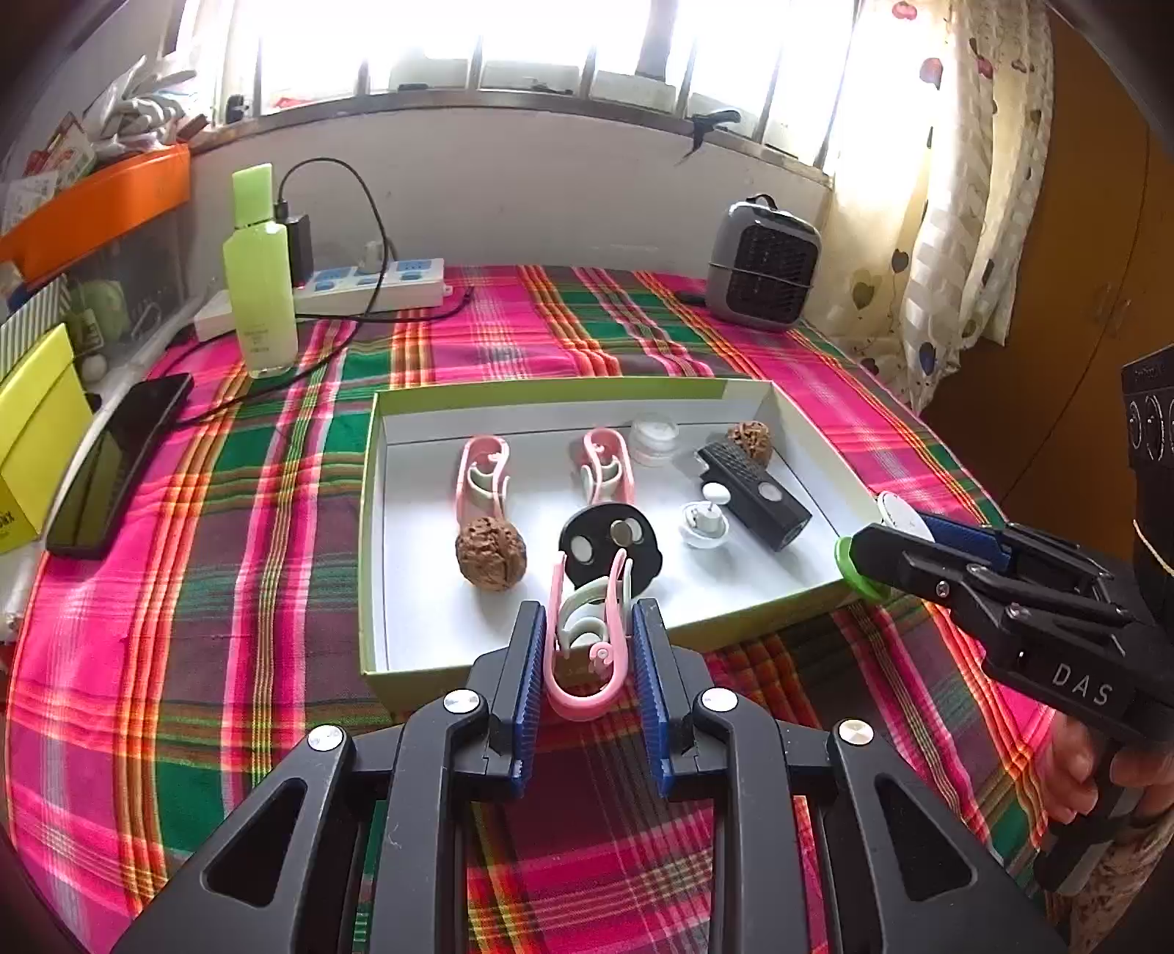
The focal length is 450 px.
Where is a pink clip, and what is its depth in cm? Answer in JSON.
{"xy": [605, 472], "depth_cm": 21.9}
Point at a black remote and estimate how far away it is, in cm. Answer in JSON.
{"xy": [764, 505], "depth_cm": 20.6}
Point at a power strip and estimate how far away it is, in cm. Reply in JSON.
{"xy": [413, 282], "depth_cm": 34.0}
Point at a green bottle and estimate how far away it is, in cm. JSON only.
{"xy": [254, 249], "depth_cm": 19.8}
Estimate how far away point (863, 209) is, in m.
0.511
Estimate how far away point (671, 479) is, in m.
0.241
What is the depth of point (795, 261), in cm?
38.2
